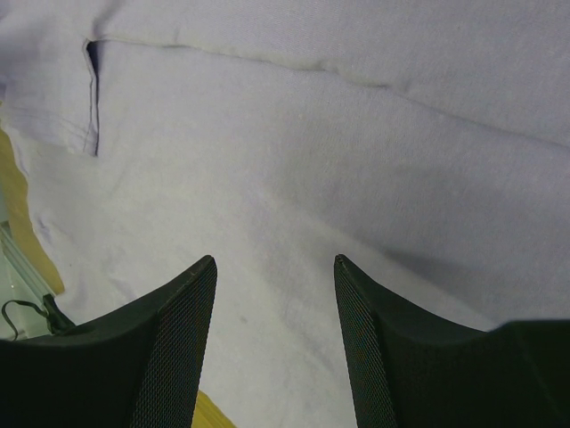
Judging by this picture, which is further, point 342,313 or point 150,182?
point 150,182

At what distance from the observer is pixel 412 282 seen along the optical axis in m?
0.154

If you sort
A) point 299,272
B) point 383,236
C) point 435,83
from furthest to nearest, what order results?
point 299,272
point 383,236
point 435,83

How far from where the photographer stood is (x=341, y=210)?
0.166 m

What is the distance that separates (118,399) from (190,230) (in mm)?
188

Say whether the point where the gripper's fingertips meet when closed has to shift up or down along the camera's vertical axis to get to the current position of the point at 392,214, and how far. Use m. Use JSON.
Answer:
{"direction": "up", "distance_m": 0.020}

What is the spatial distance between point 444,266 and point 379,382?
8.1cm

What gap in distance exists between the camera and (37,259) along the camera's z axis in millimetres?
532

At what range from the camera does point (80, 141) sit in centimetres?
30.4

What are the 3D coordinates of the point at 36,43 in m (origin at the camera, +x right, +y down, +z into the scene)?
(-0.218, -0.150, 0.301)

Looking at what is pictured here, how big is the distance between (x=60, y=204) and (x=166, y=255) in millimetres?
203

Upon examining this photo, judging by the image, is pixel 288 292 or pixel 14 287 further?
pixel 14 287

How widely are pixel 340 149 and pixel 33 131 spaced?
363 millimetres

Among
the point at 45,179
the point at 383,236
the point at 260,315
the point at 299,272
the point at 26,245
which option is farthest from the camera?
the point at 26,245

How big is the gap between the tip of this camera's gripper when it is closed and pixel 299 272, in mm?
49

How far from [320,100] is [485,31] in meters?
0.067

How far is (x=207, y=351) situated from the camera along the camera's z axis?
0.283m

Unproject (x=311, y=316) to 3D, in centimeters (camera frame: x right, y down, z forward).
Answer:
(1.4, 5.7, 19.9)

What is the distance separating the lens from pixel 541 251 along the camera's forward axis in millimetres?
120

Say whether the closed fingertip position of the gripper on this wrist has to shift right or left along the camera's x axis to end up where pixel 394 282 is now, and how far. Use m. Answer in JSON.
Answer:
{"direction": "right", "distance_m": 0.055}

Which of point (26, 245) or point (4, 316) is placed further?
point (4, 316)

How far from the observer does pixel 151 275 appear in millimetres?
304

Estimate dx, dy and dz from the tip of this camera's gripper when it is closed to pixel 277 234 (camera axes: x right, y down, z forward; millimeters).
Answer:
(0, -9, 47)

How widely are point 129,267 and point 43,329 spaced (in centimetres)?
42.4

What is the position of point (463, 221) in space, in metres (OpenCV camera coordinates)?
(0.068, 0.002, 0.133)

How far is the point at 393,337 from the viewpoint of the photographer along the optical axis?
67mm

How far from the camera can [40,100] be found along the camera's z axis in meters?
0.337
